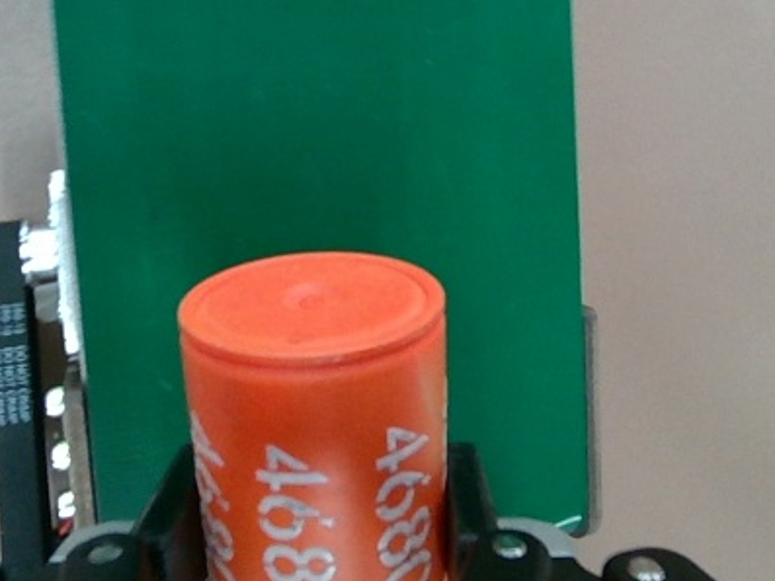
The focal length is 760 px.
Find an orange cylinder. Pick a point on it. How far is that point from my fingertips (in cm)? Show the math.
Where the fingertips would meet: at (329, 483), depth: about 16.4 cm
Orange cylinder: at (313, 353), depth: about 11.7 cm
Ahead = object depth - fingertip depth = 11.7 - 16.4 = -4.7 cm
Right of the fingertips: about 0.0 cm
Down from the fingertips: about -3.8 cm
Straight-line distance = sqrt(ahead^2 + right^2 + down^2) = sqrt((-4.7)^2 + 0.0^2 + (-3.8)^2) = 6.0 cm
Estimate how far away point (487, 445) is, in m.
0.234
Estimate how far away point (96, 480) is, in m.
0.199
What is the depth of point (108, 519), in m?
0.200
